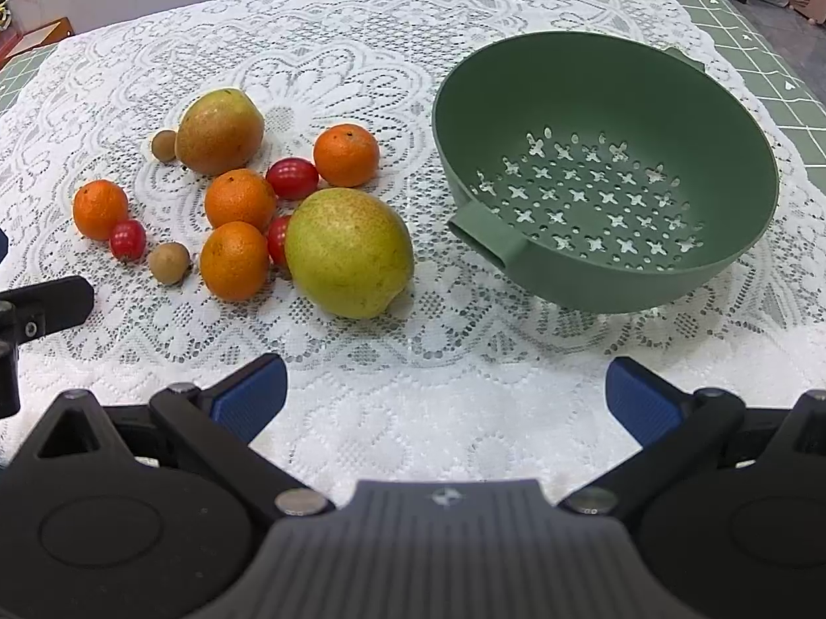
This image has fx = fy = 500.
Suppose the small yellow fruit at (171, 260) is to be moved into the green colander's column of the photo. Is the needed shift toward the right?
yes

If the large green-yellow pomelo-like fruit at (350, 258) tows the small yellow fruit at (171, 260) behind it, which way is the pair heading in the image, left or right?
right

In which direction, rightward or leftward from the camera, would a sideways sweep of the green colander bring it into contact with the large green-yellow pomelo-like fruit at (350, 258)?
leftward

